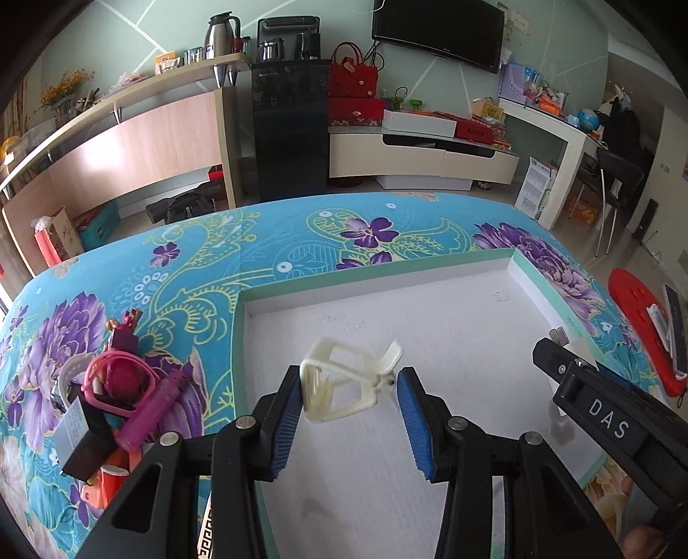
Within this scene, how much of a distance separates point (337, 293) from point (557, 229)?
6.331ft

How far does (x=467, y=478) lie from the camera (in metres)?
0.051

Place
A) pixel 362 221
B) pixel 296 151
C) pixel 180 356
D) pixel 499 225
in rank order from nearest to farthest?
pixel 180 356 < pixel 362 221 < pixel 499 225 < pixel 296 151

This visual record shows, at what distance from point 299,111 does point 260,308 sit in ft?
3.460

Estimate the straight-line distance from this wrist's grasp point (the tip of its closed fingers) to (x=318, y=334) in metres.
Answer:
0.078

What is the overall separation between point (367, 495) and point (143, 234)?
1.342 ft

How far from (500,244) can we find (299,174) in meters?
1.039

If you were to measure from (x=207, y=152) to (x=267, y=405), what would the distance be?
1375 mm

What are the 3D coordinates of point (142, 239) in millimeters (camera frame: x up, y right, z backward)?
(90, -288, -277)

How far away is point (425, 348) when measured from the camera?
199 mm

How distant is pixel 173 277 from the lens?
23.5cm

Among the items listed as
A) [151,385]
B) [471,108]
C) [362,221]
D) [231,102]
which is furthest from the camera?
[471,108]

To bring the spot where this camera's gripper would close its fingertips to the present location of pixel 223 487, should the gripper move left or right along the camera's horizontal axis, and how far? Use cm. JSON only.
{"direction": "left", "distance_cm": 3.0}

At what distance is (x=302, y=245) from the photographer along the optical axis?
0.276 m

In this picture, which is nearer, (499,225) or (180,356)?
(180,356)

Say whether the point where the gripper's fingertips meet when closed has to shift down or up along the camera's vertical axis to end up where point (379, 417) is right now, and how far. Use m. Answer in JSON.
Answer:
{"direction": "down", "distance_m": 0.040}

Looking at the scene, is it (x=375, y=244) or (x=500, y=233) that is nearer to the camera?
(x=375, y=244)

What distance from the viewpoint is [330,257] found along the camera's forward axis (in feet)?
0.873

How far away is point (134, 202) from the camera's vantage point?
113.4cm

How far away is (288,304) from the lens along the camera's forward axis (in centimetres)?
21.6

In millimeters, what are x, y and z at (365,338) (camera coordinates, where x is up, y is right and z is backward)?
(-27, 13, -204)

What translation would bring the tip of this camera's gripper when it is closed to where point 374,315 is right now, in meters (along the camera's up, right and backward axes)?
(0.024, 0.022, -0.088)

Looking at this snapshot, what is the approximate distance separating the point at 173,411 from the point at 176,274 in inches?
5.89

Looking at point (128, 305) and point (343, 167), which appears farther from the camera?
point (343, 167)

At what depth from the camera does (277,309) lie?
0.707 ft

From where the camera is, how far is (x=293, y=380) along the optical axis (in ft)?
0.339

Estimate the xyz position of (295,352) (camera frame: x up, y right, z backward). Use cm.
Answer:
(-3.7, -4.0, -19.3)
